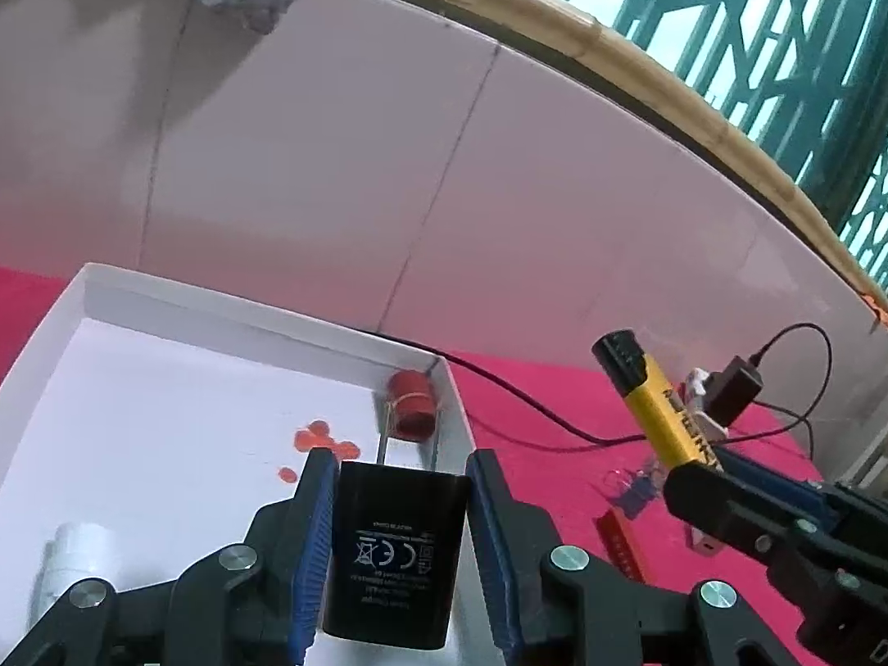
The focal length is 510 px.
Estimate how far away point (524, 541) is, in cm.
8.4
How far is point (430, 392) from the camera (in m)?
0.34
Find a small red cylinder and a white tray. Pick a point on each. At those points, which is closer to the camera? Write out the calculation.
Small red cylinder: pixel (412, 409), depth: about 31.8 cm
White tray: pixel (152, 409), depth: about 26.2 cm
Comparison: 26.2 < 31.8
Closer: white tray
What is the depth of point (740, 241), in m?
0.46
